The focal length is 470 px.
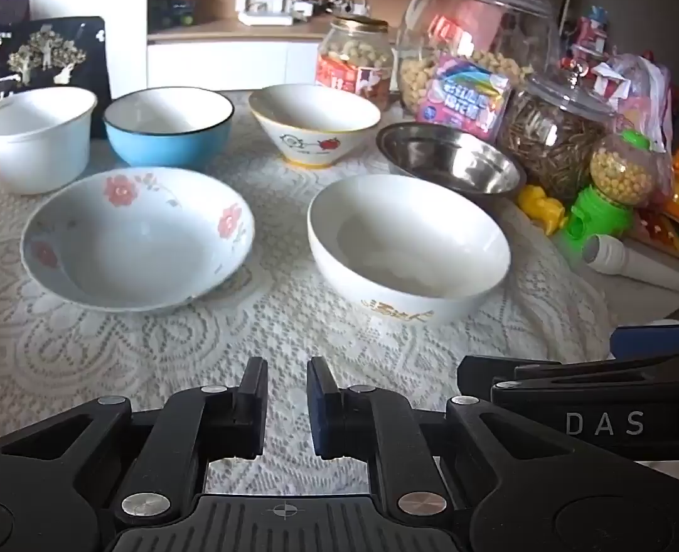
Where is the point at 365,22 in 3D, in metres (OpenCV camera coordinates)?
(0.047, -0.375, 0.627)

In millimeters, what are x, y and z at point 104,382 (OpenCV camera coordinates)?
(-150, 71, 272)

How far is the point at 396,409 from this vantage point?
0.094 meters

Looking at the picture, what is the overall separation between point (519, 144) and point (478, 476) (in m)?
0.537

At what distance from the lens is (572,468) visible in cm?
6.7

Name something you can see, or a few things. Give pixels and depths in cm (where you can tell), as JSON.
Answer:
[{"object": "flowered shallow bowl", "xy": [137, 238], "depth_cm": 38.0}, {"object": "lace-covered table", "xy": [106, 379]}, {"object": "white tub bowl", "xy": [33, 138], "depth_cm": 35.6}, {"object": "plain white bowl", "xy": [407, 248], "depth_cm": 41.2}, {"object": "black bag", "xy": [25, 66], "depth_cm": 42.6}, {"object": "steel bowl", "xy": [448, 157], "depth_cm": 54.6}]

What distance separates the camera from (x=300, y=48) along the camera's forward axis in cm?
179.3

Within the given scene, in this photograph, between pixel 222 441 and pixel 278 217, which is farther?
pixel 278 217

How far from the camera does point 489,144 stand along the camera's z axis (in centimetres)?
53.8

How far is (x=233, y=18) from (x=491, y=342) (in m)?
2.013

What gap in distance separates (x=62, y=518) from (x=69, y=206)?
0.379 m

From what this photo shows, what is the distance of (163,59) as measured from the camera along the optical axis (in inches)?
62.90

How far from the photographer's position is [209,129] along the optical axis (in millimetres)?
417

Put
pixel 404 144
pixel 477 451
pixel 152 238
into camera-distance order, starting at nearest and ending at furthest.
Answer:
pixel 477 451, pixel 152 238, pixel 404 144

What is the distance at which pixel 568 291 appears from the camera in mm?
418

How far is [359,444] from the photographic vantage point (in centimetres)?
9.8

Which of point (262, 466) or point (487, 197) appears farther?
point (487, 197)

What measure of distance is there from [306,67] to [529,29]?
1.444 m
